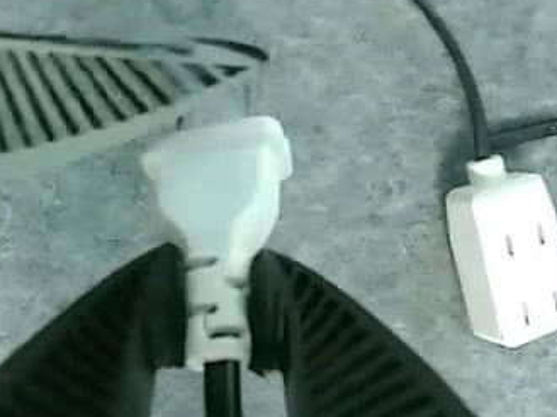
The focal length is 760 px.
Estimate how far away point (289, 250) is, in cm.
25.2
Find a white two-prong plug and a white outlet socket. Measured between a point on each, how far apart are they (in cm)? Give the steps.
White two-prong plug: at (216, 185), depth ≈ 13.8 cm
White outlet socket: at (513, 260), depth ≈ 22.8 cm
Difference across the image ≈ 8.7 cm
Depth difference = 22.8 - 13.8 = 9.0 cm
Total distance = sqrt(difference across the image^2 + depth difference^2) = sqrt(8.7^2 + 9.0^2) = 12.5 cm
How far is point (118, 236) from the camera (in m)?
0.251
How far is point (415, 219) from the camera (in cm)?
25.2
